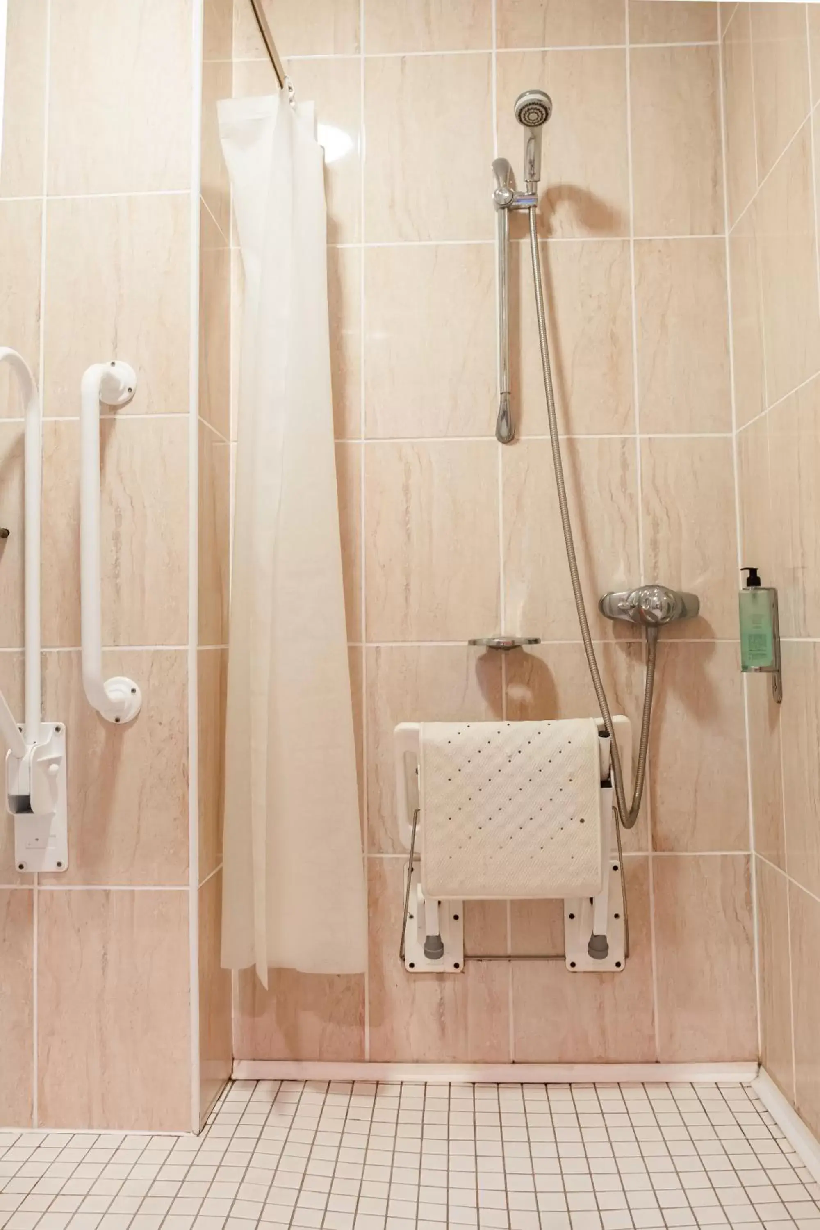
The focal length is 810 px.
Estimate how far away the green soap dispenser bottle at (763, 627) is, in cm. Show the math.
Edges: (743, 568), (780, 704)
Actual size ≈ 23.1 cm
Apparent size = √((780 - 743)² + (704 - 568)²) = 141 px
Depth = focal length × actual size / apparent size = 810 × 23.1 / 141 = 132.7 cm
